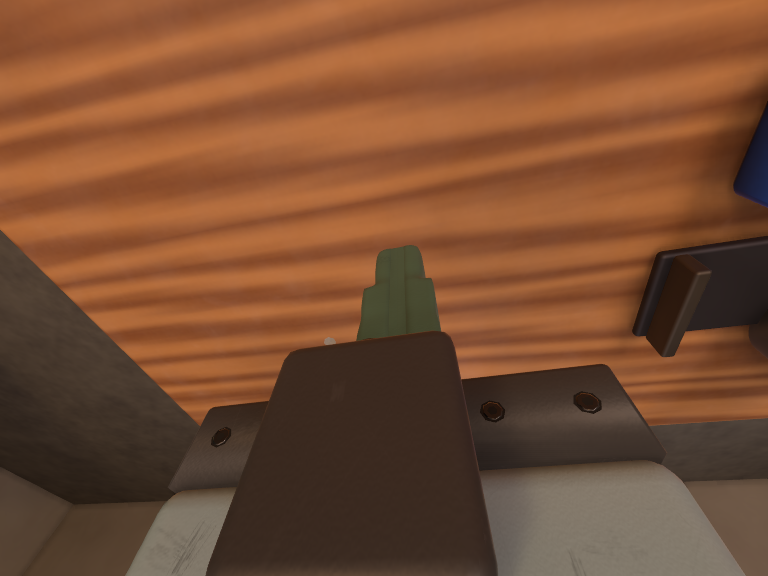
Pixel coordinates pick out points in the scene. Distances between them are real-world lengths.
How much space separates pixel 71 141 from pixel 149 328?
20.4cm

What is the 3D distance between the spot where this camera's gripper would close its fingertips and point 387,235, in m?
0.131

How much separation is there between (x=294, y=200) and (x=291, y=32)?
0.111 metres

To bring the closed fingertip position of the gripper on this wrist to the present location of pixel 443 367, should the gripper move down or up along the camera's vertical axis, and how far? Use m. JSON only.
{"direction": "down", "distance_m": 0.020}

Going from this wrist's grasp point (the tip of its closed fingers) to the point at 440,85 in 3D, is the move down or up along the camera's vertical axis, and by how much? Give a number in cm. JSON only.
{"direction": "up", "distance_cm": 12.7}

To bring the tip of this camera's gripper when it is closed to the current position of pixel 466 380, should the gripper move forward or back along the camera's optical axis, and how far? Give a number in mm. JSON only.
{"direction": "back", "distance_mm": 86}

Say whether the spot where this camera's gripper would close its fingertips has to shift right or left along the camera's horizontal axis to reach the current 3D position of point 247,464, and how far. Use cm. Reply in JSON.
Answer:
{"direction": "left", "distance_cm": 2.8}

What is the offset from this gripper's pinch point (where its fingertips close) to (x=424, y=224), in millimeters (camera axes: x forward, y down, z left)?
(117, -46, -26)

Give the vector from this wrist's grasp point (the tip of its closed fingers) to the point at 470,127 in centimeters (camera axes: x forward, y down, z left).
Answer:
(7.1, -10.6, -5.2)

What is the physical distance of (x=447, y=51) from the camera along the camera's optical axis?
0.666 feet

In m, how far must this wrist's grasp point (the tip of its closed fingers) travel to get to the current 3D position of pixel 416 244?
0.134

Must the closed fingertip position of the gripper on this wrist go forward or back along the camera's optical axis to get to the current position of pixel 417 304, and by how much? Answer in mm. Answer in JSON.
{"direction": "back", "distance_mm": 46}

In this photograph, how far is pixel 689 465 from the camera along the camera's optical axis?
6.558 ft

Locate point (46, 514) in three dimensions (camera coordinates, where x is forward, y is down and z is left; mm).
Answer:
(2784, 1973, 2940)

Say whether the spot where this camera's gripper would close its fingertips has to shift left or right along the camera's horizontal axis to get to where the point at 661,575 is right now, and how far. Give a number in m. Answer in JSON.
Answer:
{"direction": "right", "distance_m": 0.026}

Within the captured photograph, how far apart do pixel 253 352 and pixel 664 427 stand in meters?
2.308

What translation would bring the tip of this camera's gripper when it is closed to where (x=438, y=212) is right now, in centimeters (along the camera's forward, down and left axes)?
(11.0, -5.5, -3.6)

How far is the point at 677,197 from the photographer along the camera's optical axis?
0.821 feet

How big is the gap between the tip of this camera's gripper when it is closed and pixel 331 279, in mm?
168

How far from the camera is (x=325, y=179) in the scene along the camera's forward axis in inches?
10.08
